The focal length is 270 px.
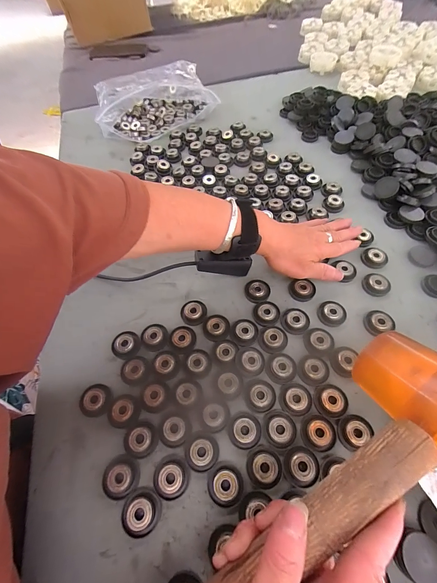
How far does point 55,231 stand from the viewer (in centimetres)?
17.5

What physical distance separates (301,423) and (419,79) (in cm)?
80.4

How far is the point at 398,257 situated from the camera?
0.369 meters

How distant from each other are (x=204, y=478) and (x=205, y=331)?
146mm

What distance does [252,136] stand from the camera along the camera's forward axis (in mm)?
521

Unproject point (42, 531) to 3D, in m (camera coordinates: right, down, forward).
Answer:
(-0.153, 0.208, 0.231)

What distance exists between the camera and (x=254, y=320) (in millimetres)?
326

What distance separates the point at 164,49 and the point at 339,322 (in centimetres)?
97.5

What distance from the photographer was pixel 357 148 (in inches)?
18.85

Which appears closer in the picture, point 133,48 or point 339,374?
point 339,374

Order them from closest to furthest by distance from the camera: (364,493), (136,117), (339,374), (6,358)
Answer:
(364,493) < (6,358) < (339,374) < (136,117)

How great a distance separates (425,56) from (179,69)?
577 mm

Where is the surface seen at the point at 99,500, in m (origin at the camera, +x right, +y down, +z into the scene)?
(-0.108, 0.189, 0.241)

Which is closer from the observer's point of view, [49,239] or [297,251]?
[49,239]

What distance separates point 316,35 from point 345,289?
79.6 cm

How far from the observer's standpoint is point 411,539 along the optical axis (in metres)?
0.208

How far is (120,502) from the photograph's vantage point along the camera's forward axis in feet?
0.788

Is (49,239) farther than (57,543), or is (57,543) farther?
(57,543)

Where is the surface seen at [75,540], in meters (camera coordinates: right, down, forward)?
(-0.122, 0.212, 0.227)

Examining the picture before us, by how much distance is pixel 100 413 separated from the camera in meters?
0.280

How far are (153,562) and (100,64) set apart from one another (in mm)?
1112

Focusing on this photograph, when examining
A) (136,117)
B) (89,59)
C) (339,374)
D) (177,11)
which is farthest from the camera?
(177,11)

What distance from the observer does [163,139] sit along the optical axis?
54.4 cm
